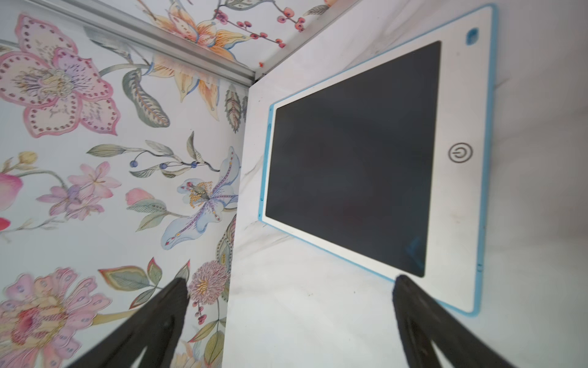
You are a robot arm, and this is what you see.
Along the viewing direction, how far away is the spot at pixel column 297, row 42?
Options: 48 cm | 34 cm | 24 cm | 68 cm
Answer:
34 cm
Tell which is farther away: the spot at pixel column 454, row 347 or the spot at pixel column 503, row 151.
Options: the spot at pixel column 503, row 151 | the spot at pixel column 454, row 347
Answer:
the spot at pixel column 503, row 151
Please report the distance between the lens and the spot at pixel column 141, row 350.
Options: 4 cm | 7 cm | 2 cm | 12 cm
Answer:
7 cm
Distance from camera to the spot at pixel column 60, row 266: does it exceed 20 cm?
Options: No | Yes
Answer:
Yes
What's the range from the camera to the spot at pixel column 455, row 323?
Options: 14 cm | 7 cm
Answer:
7 cm
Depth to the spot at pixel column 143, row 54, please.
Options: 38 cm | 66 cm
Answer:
38 cm
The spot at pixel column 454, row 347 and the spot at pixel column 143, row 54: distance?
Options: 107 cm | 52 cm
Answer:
52 cm
